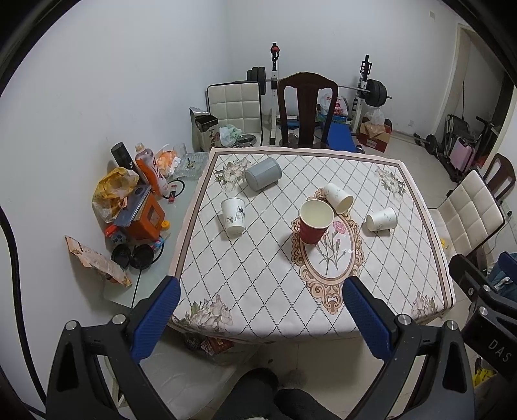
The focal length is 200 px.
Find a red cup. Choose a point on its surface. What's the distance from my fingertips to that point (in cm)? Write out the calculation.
Where the fingertips would meet: at (259, 270), depth ≈ 13.1 cm
Red cup: at (316, 215), depth ≈ 47.4 cm
Ahead = object depth - fingertip depth = 47.4 - 13.1 = 34.3 cm
Right of the fingertips ≈ 14.0 cm
Down from the fingertips ≈ -4.5 cm
Total distance = sqrt(ahead^2 + right^2 + down^2) = sqrt(34.3^2 + 14.0^2 + (-4.5)^2) = 37.3 cm
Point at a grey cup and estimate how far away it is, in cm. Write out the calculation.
Location: (262, 174)
Edges: (247, 182), (279, 165)
Size in pixels = sqrt((279 - 247)^2 + (182 - 165)^2) = 36 px
True size ≈ 11.8 cm
Distance from the camera = focal length * true size / size in pixels = 200 * 11.8 / 36 = 65.6 cm
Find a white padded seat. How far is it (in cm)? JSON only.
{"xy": [236, 104], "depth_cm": 130.6}
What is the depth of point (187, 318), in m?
0.43
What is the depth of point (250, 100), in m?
1.28
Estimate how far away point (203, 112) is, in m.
1.14
